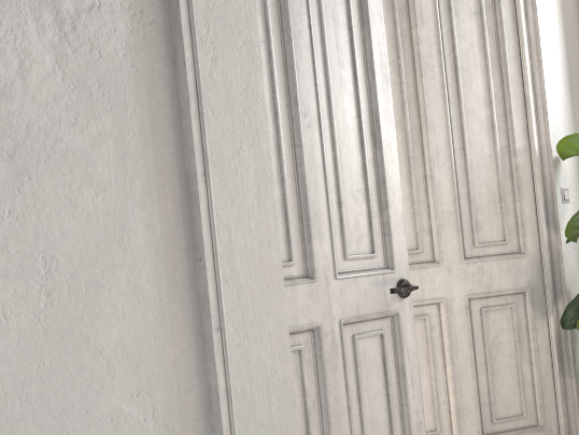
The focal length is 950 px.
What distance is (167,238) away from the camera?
120 inches

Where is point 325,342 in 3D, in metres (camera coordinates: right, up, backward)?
(0.13, -0.47, -3.57)

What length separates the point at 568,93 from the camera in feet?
16.9

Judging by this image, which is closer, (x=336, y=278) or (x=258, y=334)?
(x=258, y=334)

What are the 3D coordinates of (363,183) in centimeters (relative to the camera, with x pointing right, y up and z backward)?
(30, 14, -387)

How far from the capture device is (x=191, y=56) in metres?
3.20

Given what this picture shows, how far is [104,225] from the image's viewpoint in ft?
9.42

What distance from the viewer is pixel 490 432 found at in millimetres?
4599

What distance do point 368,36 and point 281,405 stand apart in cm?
158

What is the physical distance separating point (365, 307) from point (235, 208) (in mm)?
787

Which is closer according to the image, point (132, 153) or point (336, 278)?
point (132, 153)

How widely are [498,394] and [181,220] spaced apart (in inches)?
87.9

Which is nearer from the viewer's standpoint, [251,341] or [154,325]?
[154,325]

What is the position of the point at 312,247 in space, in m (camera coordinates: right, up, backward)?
(0.09, -0.11, -3.57)

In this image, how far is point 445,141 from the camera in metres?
4.62

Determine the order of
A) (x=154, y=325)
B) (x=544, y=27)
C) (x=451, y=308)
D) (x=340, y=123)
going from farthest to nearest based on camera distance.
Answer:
(x=544, y=27)
(x=451, y=308)
(x=340, y=123)
(x=154, y=325)

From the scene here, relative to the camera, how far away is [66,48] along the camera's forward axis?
9.33ft

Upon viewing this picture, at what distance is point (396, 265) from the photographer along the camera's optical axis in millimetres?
3940

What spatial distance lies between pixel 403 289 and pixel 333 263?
0.35 metres

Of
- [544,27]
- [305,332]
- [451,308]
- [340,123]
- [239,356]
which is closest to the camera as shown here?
[239,356]

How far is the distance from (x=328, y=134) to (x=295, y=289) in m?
0.66

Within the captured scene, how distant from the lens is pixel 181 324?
9.99 feet

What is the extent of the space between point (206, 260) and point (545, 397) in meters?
2.36
